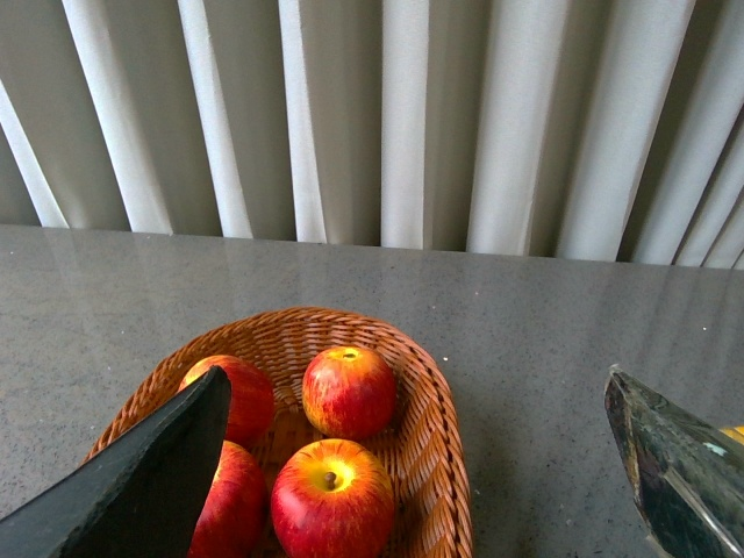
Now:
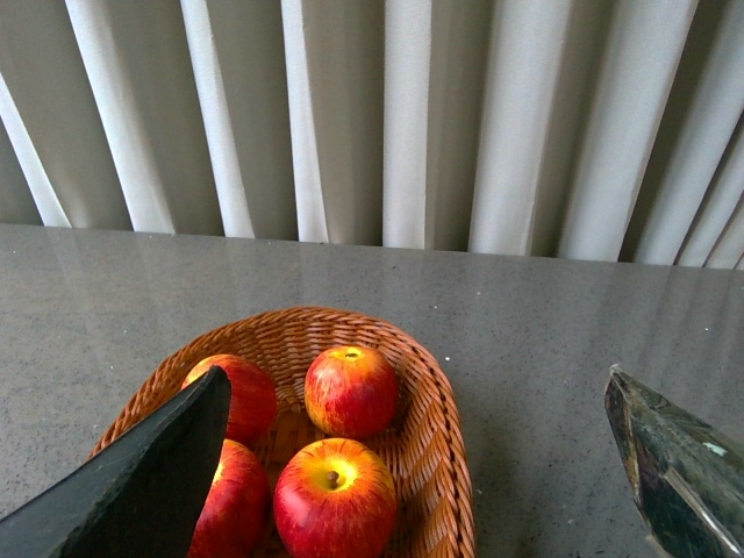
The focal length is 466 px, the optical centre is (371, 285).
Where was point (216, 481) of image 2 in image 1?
[214, 482]
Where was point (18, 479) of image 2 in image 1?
[14, 481]
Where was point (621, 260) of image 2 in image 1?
[619, 260]
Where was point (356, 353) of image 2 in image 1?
[354, 354]
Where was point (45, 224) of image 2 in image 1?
[43, 225]
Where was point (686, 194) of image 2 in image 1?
[684, 194]
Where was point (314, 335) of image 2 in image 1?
[312, 335]
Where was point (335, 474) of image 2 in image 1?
[333, 475]
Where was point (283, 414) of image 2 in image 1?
[280, 415]
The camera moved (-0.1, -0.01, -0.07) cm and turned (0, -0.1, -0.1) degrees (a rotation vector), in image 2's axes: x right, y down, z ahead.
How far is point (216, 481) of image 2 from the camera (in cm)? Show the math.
Match in image 1: (214, 482)
Lens distortion: small
Corrected for the turn = (214, 482) rotated by (0, 0.1, 0.1) degrees = (215, 482)
Disparity in x = 215 - 216 = -1 px, too small to triangulate
Estimated depth ≈ 26.5 cm
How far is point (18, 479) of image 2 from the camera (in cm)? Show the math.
Match in image 1: (14, 481)
Lens distortion: small
Corrected for the turn = (14, 481) rotated by (0, 0.1, 0.1) degrees = (15, 480)
Disparity in x = 15 - 18 = -3 px, too small to triangulate
Estimated depth ≈ 36.5 cm
